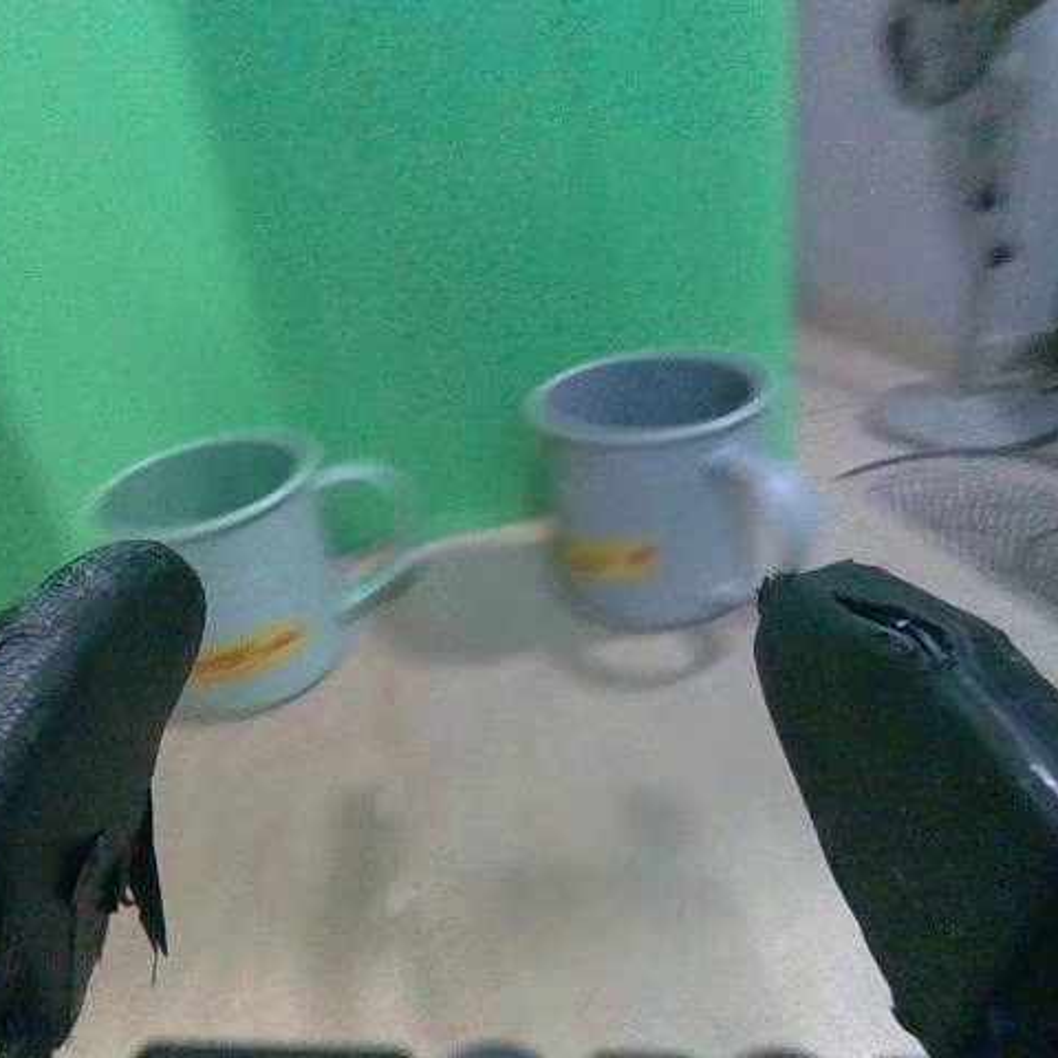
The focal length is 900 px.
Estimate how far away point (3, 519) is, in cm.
39.5
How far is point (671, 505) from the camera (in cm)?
30.5
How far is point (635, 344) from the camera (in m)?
0.39
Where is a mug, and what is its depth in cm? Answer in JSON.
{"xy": [666, 479], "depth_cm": 30.1}
